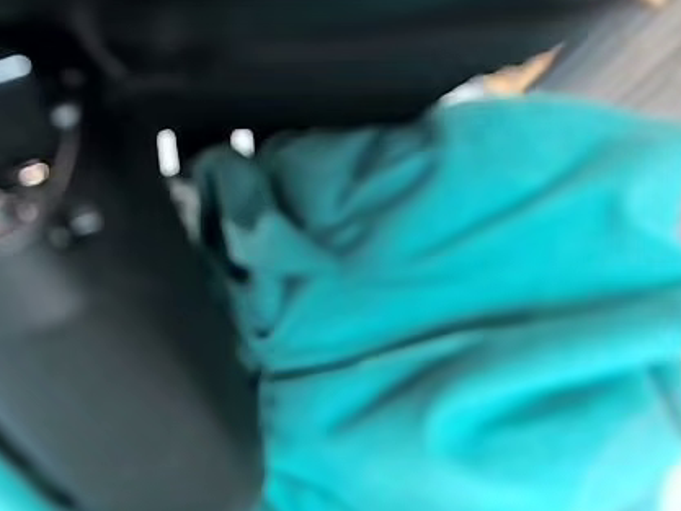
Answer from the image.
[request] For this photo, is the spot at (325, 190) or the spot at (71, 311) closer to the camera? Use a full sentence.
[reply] Checking the spot at (325, 190) against the spot at (71, 311), the one with less depth is the spot at (71, 311).
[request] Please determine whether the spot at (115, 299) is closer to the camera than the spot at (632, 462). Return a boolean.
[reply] True
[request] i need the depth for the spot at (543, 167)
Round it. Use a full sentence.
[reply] Seen from the camera, the spot at (543, 167) lies at a depth of 4 in.
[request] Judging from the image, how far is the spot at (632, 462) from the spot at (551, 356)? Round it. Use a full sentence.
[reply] Going straight from the spot at (632, 462) to the spot at (551, 356) covers 1 in.
